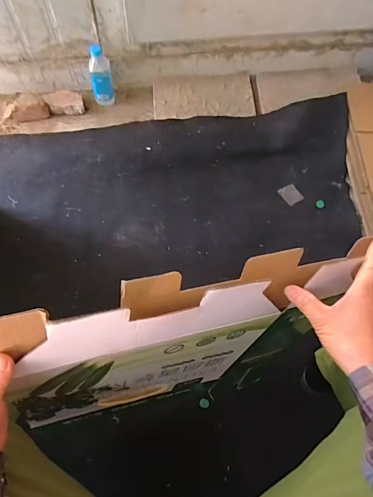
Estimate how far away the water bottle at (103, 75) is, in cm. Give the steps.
Edge pixels: (95, 44), (105, 105)
True span ~ 18.5 cm
Span in the image = sqrt((105 - 95)**2 + (105 - 44)**2) = 62 px
Focal length ~ 340 px
Distance from the camera = focal length * true span / span in the image = 340 * 18.5 / 62 = 101.5 cm
